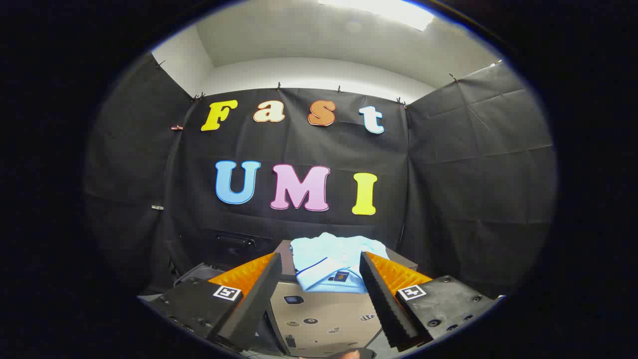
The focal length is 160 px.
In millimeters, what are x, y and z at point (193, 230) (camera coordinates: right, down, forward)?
(-891, 350, 816)

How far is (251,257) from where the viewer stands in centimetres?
56.8

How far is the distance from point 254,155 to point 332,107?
674mm

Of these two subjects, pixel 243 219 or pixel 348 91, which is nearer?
pixel 243 219

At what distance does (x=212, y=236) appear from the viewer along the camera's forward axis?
0.56 metres

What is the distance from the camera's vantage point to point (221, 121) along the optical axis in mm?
965

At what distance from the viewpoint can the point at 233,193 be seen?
0.90 metres

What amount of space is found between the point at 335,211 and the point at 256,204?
0.48 m

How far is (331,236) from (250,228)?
1.885 ft

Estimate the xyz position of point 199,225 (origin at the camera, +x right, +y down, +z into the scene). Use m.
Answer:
(-0.833, 0.299, 0.830)

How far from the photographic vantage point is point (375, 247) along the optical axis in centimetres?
45.6

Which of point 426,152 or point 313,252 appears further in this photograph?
point 426,152

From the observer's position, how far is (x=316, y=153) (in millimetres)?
1019

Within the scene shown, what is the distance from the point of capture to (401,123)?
3.619 ft

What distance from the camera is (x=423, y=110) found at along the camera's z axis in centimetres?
93.6

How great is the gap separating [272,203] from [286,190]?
4.76 inches
